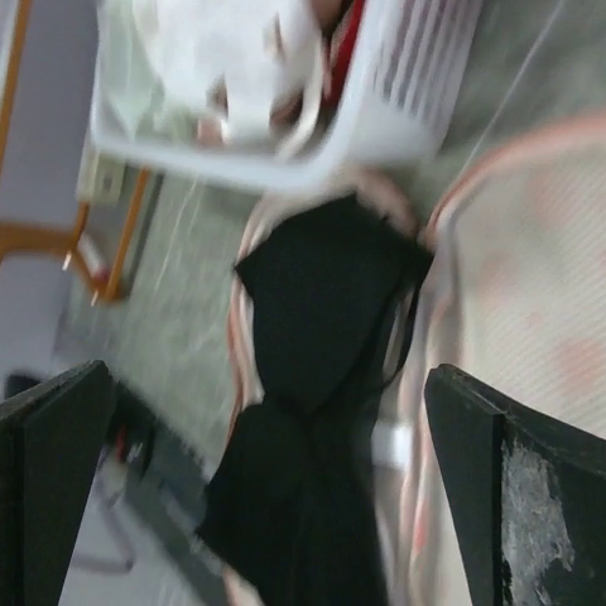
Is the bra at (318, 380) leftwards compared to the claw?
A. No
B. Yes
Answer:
A
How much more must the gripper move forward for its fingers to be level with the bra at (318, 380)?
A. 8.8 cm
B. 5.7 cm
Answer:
A
